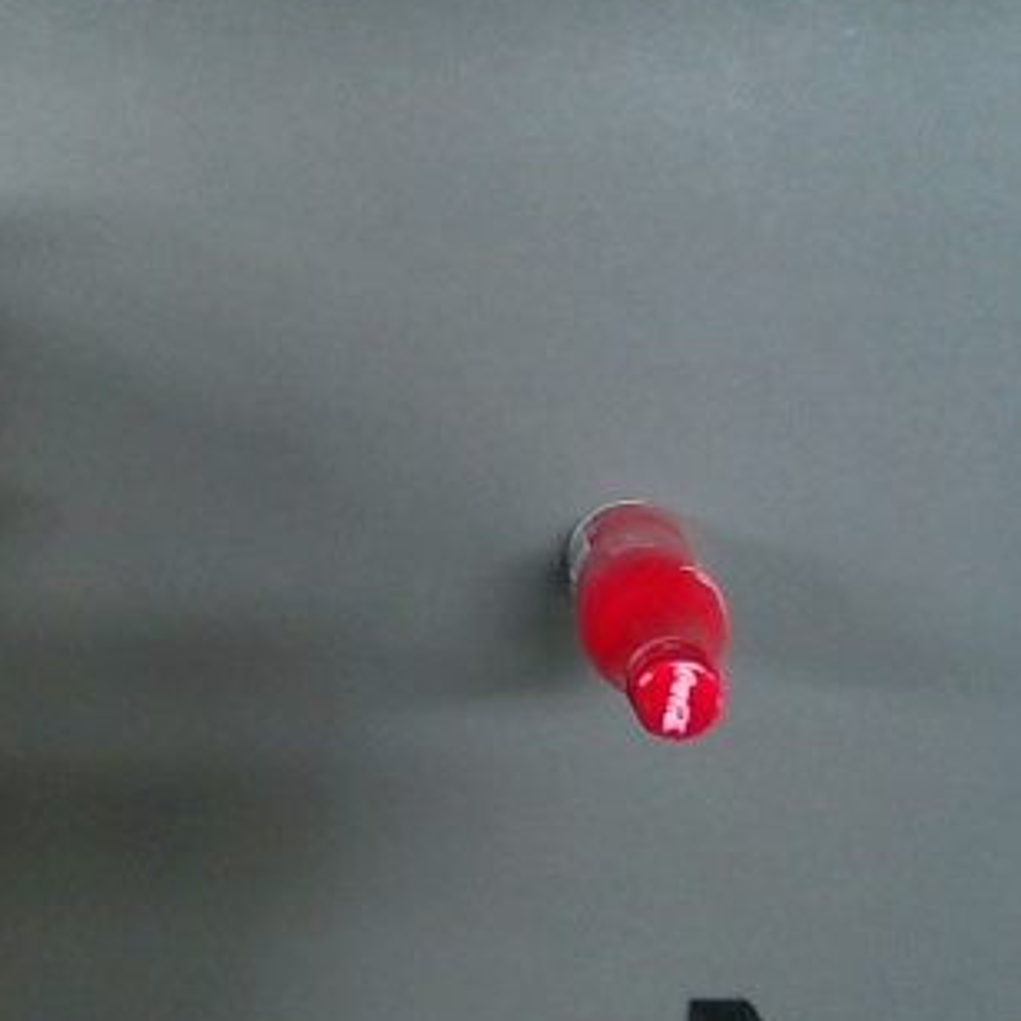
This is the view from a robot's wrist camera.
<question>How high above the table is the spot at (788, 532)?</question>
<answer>~0.0 centimetres</answer>
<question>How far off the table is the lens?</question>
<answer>~56.3 centimetres</answer>
